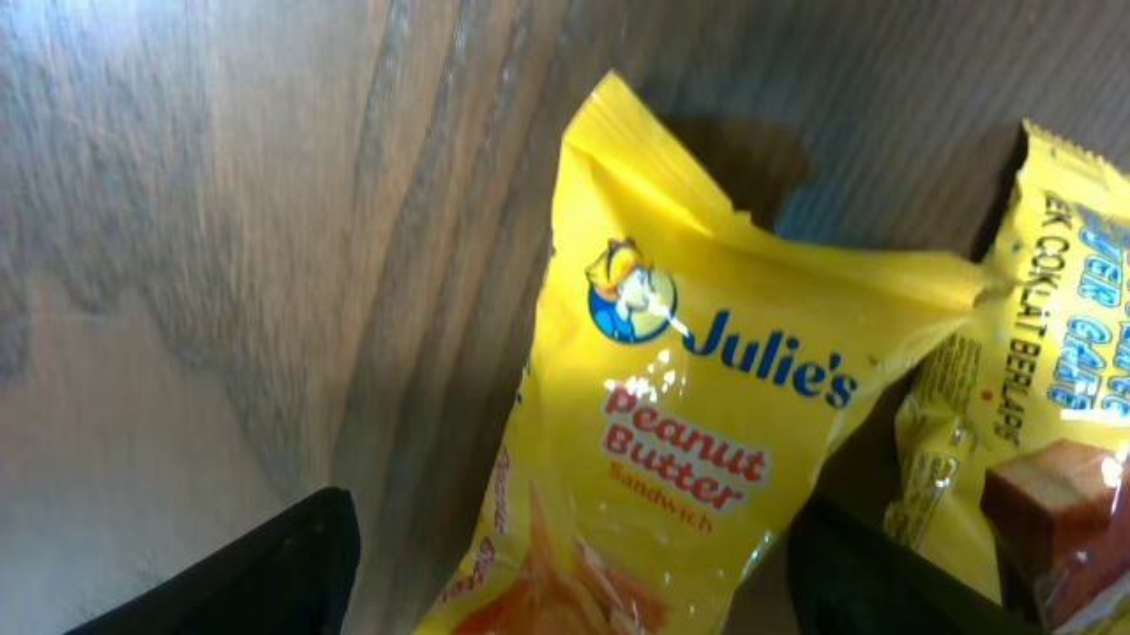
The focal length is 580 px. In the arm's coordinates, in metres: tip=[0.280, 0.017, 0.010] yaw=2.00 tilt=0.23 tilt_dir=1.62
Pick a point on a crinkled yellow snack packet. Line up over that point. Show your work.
Crinkled yellow snack packet: at (728, 337)
Going straight down, the gripper lands at: (563, 521)
Gap right in the picture ≈ 0.021 m
Gap up in the picture ≈ 0.038 m
Picture right, in the arm's axes = (cos(yaw), sin(yaw)) = (cos(2.00), sin(2.00)) = (-0.416, 0.909)
Picture up, in the arm's axes = (-sin(yaw), cos(yaw)) = (-0.909, -0.416)
Move = gap right × picture right + gap up × picture up = 0.021 × (-0.416, 0.909) + 0.038 × (-0.909, -0.416) = (-0.043, 0.003) m
Goal = tip + move = (0.280, 0.017) + (-0.043, 0.003) = (0.237, 0.020) m
Distance to move = √((-0.043)² + 0.003²) = 0.043 m
Lined up to begin with (within 0.02 m)? 0.043 ≥ 0.02, so no
